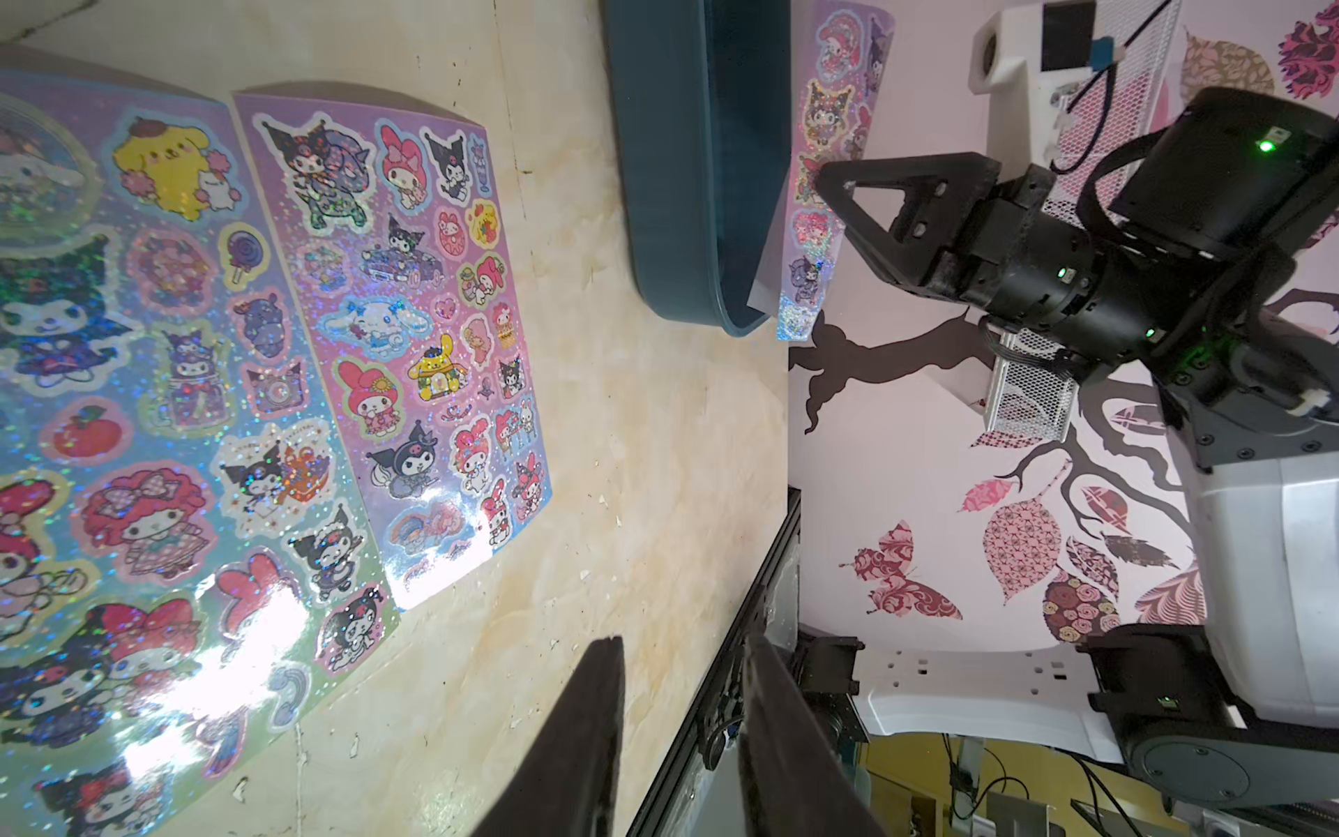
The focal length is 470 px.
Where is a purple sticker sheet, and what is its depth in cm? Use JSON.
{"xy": [379, 190], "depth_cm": 15.6}
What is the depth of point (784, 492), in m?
0.73
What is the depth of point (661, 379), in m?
0.35
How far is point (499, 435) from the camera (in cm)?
21.3
